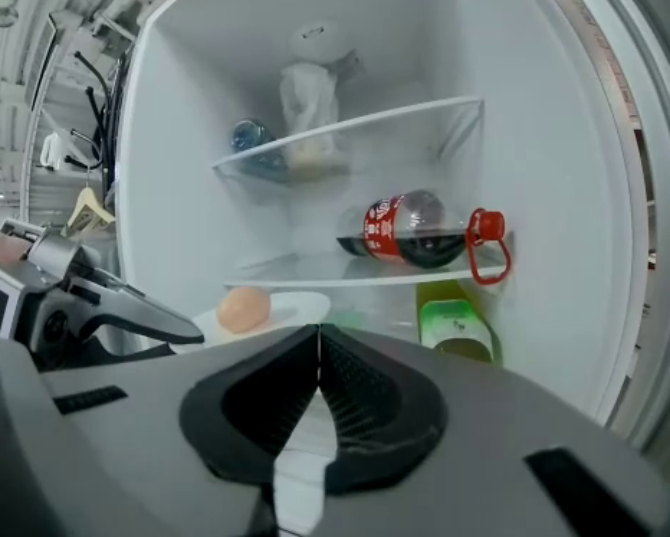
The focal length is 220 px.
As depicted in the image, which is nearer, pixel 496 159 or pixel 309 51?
pixel 496 159

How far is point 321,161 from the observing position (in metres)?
0.387

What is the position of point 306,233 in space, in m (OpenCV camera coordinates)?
(-0.076, -0.092, 0.579)

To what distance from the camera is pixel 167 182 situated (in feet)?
0.759

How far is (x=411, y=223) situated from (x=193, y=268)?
308mm

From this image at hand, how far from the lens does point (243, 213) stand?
1.274 ft

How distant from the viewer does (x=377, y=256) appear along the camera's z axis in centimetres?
34.2

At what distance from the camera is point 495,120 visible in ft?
0.563

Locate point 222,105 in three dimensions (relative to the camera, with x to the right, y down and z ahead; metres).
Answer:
(-0.208, -0.292, 0.297)

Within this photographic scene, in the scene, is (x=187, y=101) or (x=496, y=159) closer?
(x=496, y=159)

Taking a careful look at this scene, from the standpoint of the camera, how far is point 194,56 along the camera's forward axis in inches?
8.34

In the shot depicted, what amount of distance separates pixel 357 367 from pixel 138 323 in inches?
5.72

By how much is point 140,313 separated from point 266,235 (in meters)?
0.356

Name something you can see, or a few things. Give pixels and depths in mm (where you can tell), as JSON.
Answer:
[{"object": "plate", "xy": [291, 307]}, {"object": "green container", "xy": [452, 330], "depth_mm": 255}, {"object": "cola bottle", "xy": [413, 228], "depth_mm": 254}, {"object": "water bottle", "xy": [249, 134]}]

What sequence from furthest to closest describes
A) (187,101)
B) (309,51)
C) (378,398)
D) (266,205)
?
(266,205) → (309,51) → (187,101) → (378,398)

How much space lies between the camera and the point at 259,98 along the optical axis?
1.228 feet

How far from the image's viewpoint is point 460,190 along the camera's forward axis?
34.4 centimetres

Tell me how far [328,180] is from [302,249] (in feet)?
0.656
